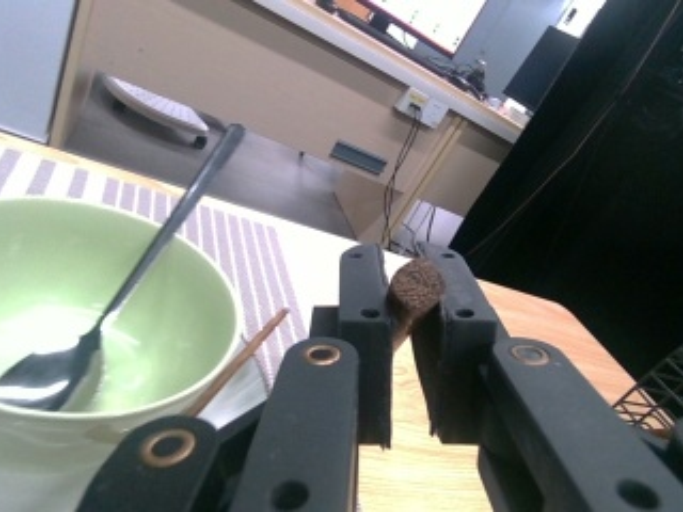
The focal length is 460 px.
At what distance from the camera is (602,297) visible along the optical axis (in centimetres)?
146.7

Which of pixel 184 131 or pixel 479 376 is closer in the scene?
pixel 479 376

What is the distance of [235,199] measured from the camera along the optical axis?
1792 mm

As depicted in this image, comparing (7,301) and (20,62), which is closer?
(7,301)

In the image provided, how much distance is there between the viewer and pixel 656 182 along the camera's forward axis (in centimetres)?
139.6

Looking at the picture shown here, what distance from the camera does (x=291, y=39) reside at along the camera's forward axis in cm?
135.8

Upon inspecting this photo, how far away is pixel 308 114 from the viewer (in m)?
1.51

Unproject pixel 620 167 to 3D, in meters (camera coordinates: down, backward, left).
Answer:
(-0.289, -1.480, -0.907)

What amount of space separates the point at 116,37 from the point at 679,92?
1603 millimetres

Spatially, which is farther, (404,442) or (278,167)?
(278,167)

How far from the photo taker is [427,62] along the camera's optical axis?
1695 mm

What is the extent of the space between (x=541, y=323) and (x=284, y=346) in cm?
41.0

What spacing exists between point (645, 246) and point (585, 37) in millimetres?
651

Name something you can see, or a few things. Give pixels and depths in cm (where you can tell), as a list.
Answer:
- green bowl [45,310]: 21.6 cm
- dark brown chopstick [415,291]

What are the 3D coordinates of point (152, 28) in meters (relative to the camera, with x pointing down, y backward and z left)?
(-0.616, -1.258, 0.512)

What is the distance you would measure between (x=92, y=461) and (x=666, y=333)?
1.50 metres

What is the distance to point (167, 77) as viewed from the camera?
4.414 feet

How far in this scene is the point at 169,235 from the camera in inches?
8.99
